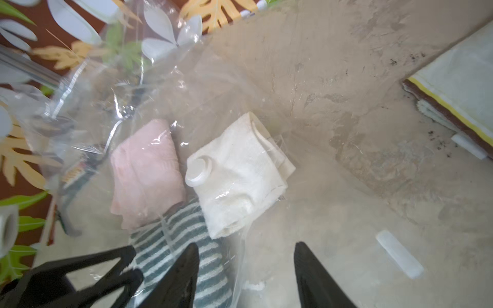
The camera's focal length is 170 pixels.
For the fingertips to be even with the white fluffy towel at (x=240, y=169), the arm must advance 17.1 centimeters.
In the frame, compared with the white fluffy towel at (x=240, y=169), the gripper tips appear lower.
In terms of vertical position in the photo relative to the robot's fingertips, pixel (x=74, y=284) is further down.
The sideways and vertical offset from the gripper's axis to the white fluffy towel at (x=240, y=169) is 1.0 centimeters left and 5.5 centimeters down.
